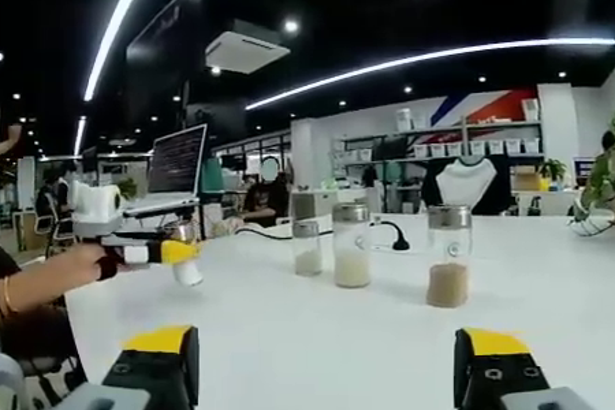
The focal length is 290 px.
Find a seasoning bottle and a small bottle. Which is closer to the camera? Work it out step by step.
Seasoning bottle: pixel (448, 222), depth: about 30.7 cm
Small bottle: pixel (351, 243), depth: about 40.5 cm
Comparison: 30.7 < 40.5
Answer: seasoning bottle
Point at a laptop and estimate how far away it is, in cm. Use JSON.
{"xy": [175, 161], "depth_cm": 90.0}
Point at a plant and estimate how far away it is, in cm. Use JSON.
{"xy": [552, 168], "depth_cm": 228.9}
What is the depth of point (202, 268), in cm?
52.7
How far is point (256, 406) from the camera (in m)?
0.17
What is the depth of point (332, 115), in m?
5.91
